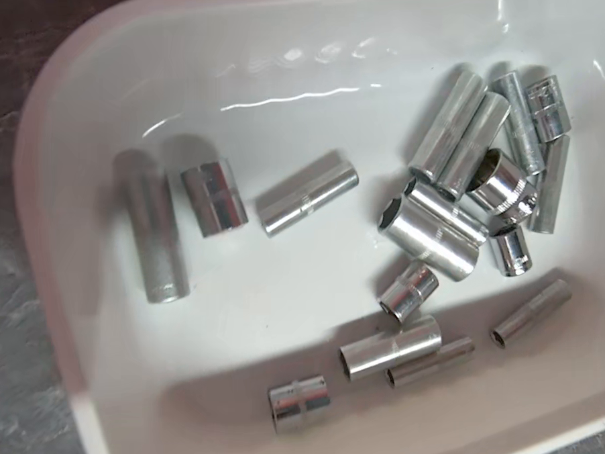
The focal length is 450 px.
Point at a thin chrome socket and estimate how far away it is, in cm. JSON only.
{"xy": [557, 292], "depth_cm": 23.7}
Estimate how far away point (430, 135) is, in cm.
20.9
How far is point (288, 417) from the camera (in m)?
0.194
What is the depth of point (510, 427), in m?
0.187
